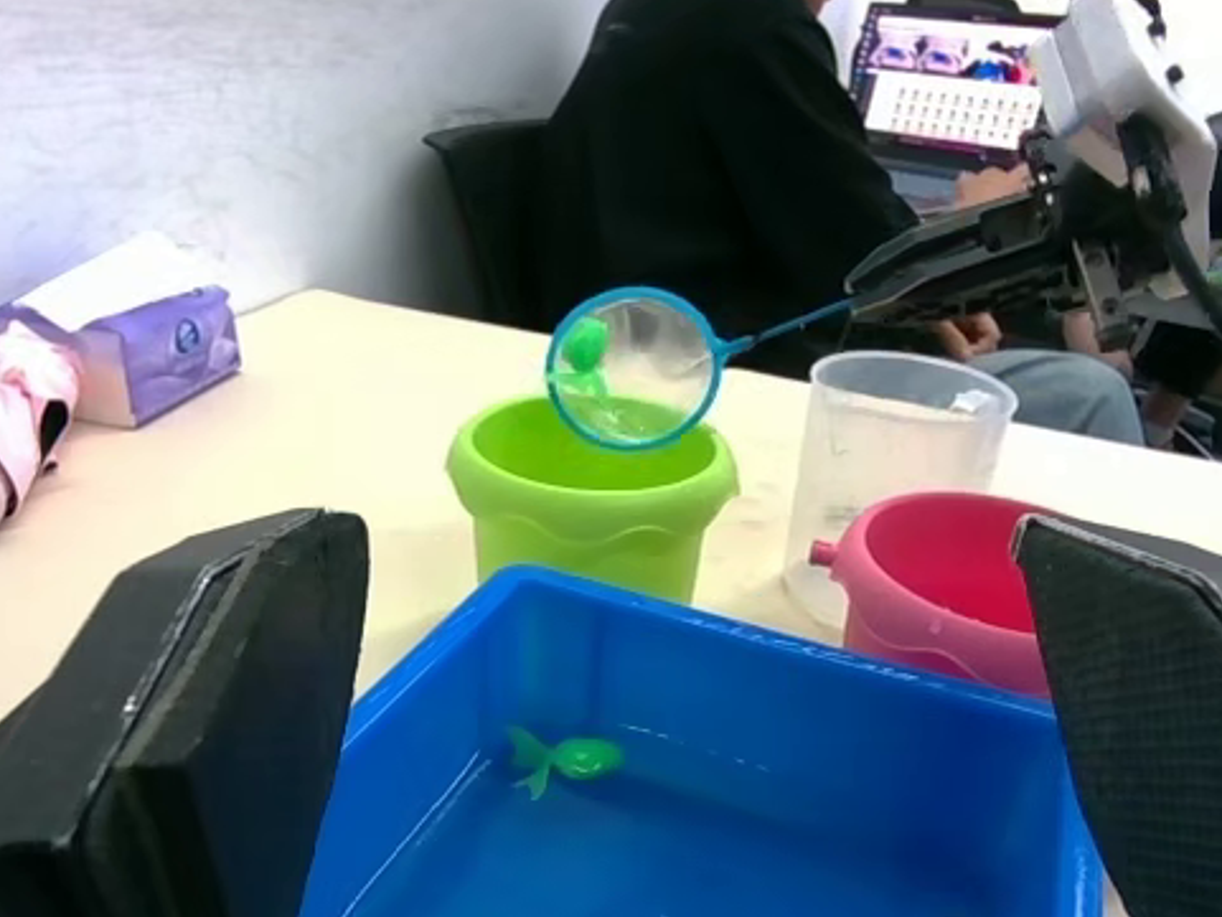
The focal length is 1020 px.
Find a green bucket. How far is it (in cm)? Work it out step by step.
Pixel: (557, 501)
Edges: (453, 482), (718, 510)
Size in pixels = sqrt((718 - 453)**2 + (510 - 482)**2) = 266 px
Physical size ~ 10.4 cm
Depth = focal length * physical size / size in pixels = 1020 * 10.4 / 266 = 39.9 cm
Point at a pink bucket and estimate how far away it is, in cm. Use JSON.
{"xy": [908, 595], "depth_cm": 33.4}
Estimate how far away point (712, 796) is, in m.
0.346
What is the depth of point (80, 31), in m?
0.692
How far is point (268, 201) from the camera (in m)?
0.871
